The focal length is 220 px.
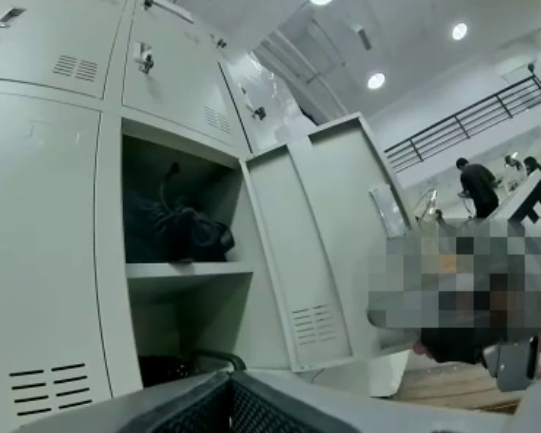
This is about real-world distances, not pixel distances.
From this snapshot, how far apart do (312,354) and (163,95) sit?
1.749 feet

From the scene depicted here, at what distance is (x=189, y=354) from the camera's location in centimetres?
50.0

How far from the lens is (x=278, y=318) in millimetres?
368

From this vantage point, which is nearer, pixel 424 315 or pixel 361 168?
pixel 424 315

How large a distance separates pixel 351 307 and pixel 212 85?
59.4 centimetres

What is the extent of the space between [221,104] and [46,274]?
0.517 metres

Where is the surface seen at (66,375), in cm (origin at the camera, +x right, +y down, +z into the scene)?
(-16.2, 12.4, 10.0)

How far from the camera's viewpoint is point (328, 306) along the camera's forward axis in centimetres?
34.2

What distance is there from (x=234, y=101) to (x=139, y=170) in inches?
13.76

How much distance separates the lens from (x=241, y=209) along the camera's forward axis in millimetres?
461

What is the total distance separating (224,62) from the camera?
2.298ft

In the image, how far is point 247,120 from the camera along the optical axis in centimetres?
58.2

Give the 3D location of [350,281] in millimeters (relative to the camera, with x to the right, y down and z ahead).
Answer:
(129, 99, 340)

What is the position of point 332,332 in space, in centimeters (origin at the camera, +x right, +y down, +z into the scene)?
(10.7, 18.2, 32.6)

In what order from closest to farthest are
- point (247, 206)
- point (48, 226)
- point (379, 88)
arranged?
point (48, 226) < point (247, 206) < point (379, 88)

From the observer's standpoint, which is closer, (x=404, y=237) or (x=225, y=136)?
(x=404, y=237)

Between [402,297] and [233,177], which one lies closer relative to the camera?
[402,297]

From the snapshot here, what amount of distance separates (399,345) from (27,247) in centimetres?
46.8

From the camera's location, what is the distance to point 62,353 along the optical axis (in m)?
0.107

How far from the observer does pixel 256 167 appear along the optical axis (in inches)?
18.24

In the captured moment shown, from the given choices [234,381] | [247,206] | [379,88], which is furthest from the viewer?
[379,88]

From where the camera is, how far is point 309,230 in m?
0.390

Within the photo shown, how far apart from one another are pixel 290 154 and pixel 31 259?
1.400 feet
